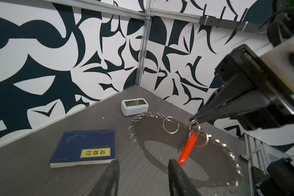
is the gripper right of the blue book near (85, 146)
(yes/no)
Yes.
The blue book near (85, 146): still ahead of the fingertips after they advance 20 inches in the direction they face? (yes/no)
No.
